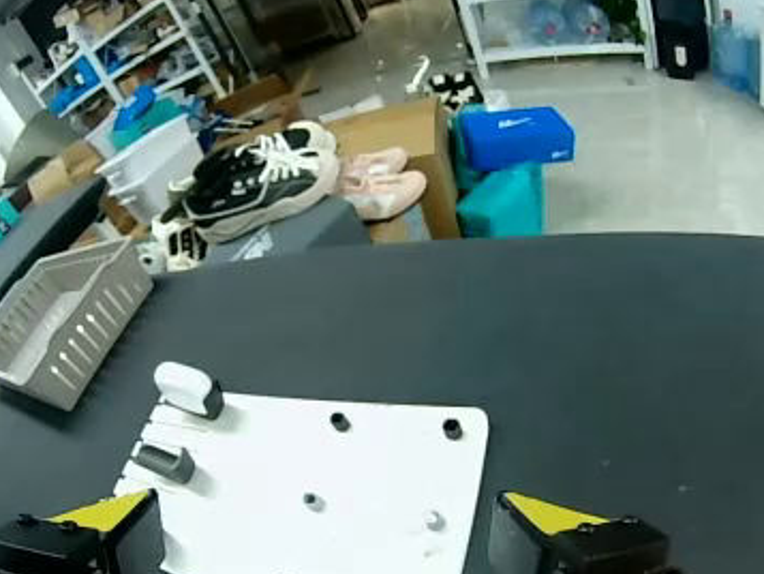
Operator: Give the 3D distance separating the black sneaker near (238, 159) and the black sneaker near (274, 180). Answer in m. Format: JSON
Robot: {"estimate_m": 0.112}
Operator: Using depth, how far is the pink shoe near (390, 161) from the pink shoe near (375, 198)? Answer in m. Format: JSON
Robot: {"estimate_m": 0.159}
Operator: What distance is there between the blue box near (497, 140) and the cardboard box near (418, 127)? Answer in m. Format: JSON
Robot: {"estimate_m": 0.236}
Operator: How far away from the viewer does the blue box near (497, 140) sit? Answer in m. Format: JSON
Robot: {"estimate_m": 1.140}
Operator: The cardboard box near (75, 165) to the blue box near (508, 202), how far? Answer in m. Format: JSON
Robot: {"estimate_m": 2.045}
